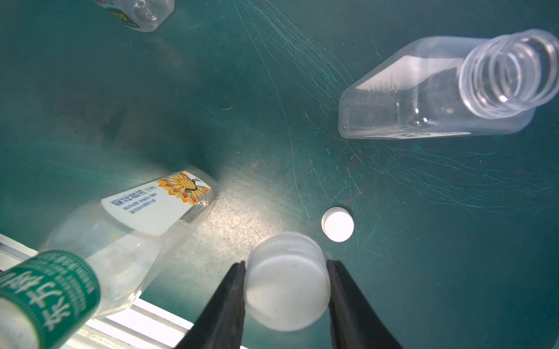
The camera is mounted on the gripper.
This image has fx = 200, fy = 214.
| real distance point (x=240, y=96) to point (x=382, y=301) | 32.8 centimetres. |
| distance point (x=281, y=207) to point (x=491, y=23) | 36.9 centimetres. |
| sensor-to-point (x=281, y=207) distance | 25.9 centimetres. |
| point (x=240, y=96) range from camera | 24.6 centimetres. |
| depth gap point (x=491, y=23) vs point (x=121, y=232) | 15.1 centimetres. |
| viewer distance to point (x=161, y=138) | 24.2 centimetres. |
| camera-to-point (x=374, y=228) distance | 27.0 centimetres. |
